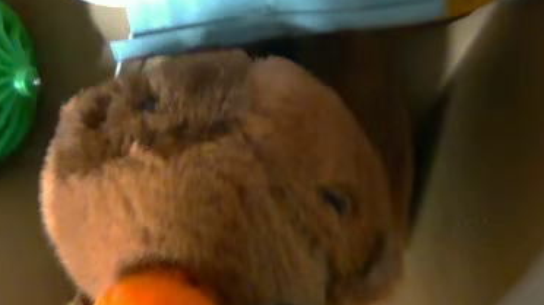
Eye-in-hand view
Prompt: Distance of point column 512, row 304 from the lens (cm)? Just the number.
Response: 8.4

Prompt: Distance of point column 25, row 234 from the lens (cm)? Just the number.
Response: 13.8

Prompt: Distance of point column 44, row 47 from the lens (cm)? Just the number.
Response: 16.6

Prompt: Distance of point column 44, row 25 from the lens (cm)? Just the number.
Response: 16.4

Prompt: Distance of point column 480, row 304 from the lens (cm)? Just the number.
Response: 9.1

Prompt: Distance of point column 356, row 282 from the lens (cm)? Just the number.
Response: 9.7

